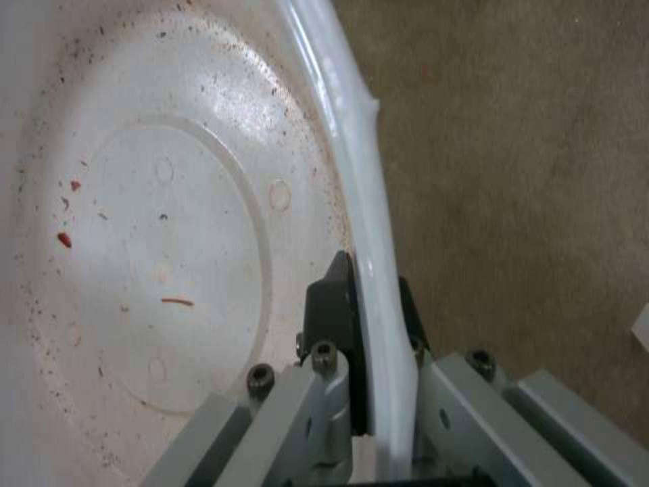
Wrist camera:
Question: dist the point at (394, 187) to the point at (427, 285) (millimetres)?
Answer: About 178 mm.

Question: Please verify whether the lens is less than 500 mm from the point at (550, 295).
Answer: no

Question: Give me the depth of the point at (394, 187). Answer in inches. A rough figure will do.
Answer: Estimated at 28 in.

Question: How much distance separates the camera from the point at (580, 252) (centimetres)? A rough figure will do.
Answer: The point at (580, 252) sits about 62 cm away.

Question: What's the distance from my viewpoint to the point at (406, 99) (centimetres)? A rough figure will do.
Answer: Depth: 67 cm.

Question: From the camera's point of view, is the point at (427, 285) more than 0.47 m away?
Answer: yes

